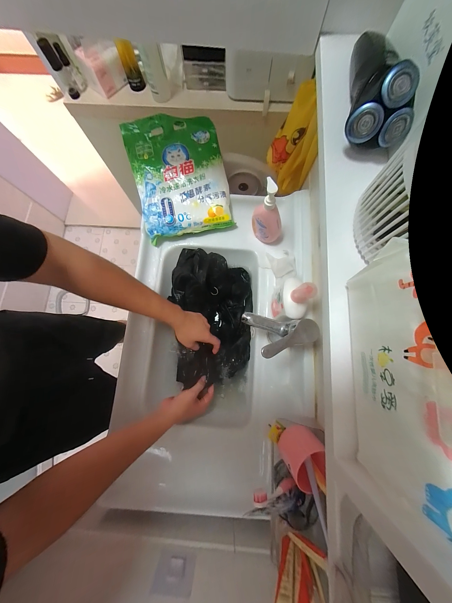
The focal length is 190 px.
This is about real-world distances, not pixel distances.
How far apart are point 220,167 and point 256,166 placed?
0.422ft

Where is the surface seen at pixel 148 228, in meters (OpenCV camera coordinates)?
(-0.219, -0.207, 0.549)

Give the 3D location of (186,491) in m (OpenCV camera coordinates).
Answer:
(-0.093, 0.440, 0.450)

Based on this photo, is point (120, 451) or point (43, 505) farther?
point (120, 451)

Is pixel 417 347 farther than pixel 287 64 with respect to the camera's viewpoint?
No

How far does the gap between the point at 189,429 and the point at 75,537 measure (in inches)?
10.65

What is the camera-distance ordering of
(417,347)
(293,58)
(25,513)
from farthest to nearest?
(293,58) → (25,513) → (417,347)

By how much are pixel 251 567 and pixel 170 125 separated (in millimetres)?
1006

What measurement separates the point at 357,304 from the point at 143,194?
597mm

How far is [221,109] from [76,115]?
0.49 m

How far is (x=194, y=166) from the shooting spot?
1.797 ft

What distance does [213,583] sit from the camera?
1.087ft

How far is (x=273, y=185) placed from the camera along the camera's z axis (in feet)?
1.34

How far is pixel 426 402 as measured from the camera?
0.10m

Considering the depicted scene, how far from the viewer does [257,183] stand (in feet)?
2.14

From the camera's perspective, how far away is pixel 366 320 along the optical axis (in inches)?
6.11

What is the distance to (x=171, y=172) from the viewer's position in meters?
0.55

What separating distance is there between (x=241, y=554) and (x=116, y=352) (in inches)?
46.40

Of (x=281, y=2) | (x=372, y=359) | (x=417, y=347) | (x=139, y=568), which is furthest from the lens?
(x=139, y=568)

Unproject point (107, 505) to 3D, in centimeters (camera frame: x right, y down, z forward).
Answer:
(-25.9, 44.6, 42.4)

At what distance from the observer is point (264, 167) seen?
24.15 inches

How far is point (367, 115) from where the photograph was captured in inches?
7.24

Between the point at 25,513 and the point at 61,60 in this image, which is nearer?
the point at 25,513
